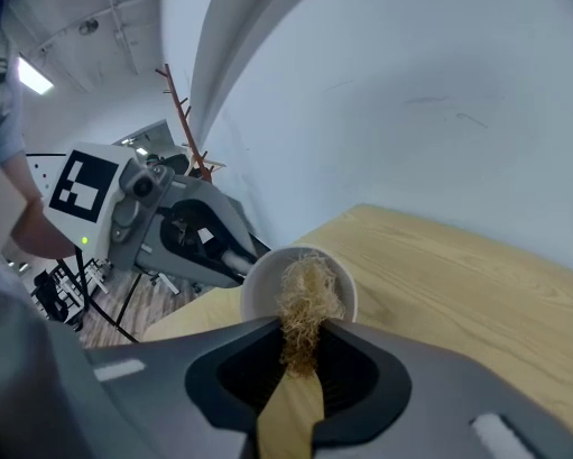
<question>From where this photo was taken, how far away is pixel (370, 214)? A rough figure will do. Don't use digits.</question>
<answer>Three hundred eighty-one millimetres</answer>
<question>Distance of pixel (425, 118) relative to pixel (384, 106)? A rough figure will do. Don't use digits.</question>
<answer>Eighty-eight millimetres</answer>
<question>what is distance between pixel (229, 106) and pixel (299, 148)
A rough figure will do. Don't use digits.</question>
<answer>Six hundred forty-three millimetres</answer>
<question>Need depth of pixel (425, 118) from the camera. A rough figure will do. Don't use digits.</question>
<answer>Two hundred thirteen millimetres</answer>
